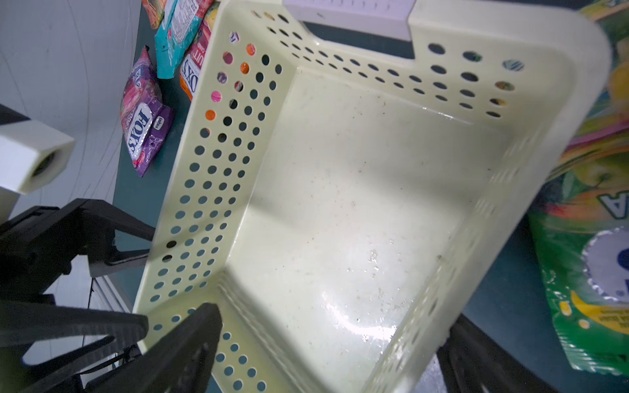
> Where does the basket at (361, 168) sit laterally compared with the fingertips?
Right: 1.3 inches.
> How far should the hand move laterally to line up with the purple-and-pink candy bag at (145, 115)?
Left: 11.1 inches.
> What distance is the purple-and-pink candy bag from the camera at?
Approximately 13.6 inches.
